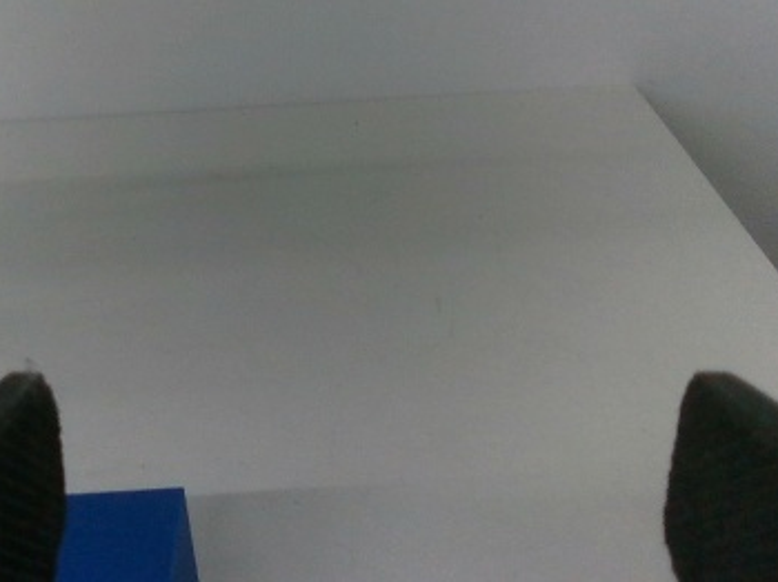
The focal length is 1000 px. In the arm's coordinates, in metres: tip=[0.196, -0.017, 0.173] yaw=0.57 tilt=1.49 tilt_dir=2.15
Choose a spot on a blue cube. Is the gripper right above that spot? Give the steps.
Blue cube: pixel (130, 534)
Where the gripper would land: below the picture
Offset right in the picture ≈ -0.064 m
Offset up in the picture ≈ 0.115 m
Picture right, in the arm's axes = (cos(yaw), sin(yaw)) = (cos(0.57), sin(0.57)) = (0.842, 0.540)
Picture up, in the arm's axes = (-sin(yaw), cos(yaw)) = (-0.540, 0.842)
Move = offset right × picture right + offset up × picture up = -0.064 × (0.842, 0.540) + 0.115 × (-0.540, 0.842) = (-0.116, 0.062) m
Target = tip + move = (0.196, -0.017) + (-0.116, 0.062) = (0.080, 0.045) m
Length of the move = √((-0.116)² + 0.062²) = 0.132 m
Lined up (within 0.02 m)? 0.132 ≥ 0.02, so no
